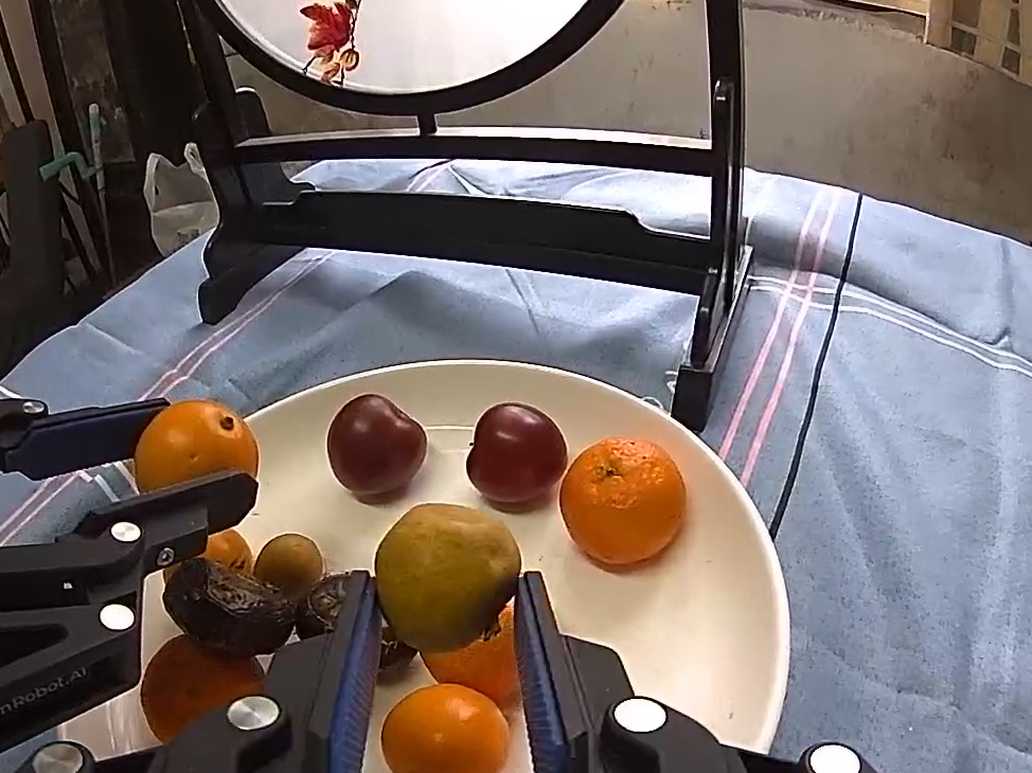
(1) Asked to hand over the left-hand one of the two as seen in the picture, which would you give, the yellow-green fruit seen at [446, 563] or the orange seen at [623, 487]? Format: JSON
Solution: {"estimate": "the yellow-green fruit"}
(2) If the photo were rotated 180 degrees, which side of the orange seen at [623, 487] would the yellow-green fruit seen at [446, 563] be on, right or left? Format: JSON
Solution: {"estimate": "right"}
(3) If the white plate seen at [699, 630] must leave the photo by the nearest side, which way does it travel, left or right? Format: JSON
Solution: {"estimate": "right"}
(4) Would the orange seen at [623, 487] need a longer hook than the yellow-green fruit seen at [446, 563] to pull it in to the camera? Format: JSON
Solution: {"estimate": "yes"}
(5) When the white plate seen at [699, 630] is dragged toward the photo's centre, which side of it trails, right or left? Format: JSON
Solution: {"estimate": "right"}
